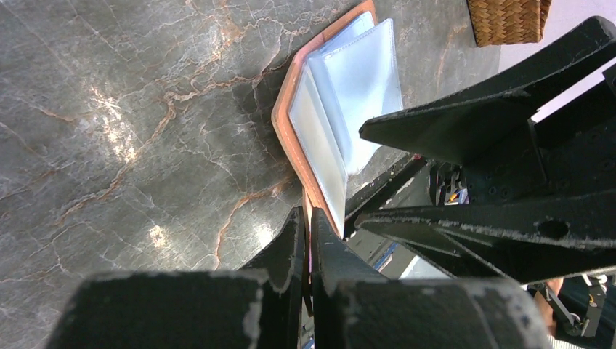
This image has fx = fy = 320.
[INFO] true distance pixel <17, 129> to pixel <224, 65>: 83 mm
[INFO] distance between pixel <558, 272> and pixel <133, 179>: 185 mm
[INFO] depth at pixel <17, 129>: 100 mm
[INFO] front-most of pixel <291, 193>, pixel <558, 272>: pixel <558, 272>
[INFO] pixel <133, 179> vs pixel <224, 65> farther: pixel <224, 65>
